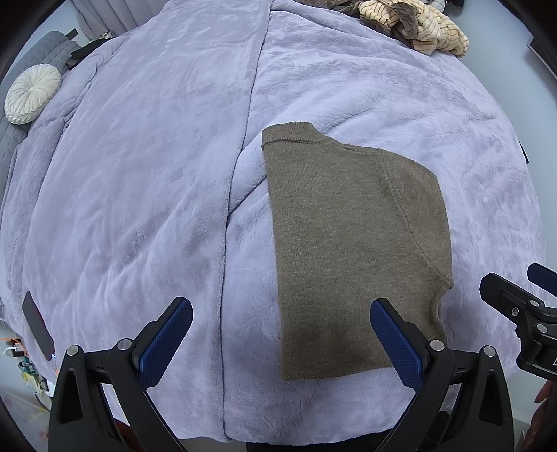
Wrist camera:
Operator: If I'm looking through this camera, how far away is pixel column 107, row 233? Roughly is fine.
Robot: Estimated at 25cm.
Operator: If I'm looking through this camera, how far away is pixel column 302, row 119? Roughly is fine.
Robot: Estimated at 29cm.
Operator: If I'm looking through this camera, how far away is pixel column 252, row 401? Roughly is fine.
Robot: Estimated at 20cm.
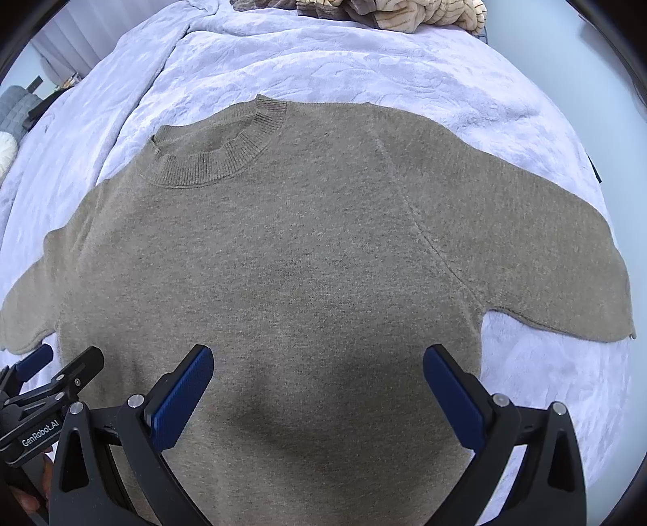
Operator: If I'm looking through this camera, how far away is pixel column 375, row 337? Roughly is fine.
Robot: Estimated at 16cm.
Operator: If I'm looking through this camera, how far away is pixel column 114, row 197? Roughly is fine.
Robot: Estimated at 19cm.
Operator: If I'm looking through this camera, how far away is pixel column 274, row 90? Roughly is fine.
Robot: Estimated at 20cm.
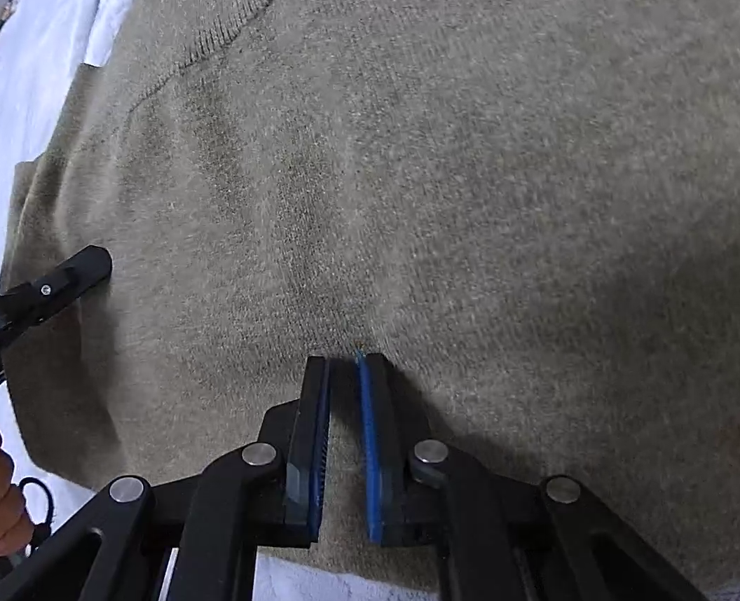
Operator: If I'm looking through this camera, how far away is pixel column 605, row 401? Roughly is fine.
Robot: Estimated at 8cm.
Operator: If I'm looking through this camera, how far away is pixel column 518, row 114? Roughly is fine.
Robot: Estimated at 9cm.
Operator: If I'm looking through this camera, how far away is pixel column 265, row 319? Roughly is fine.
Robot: Estimated at 12cm.
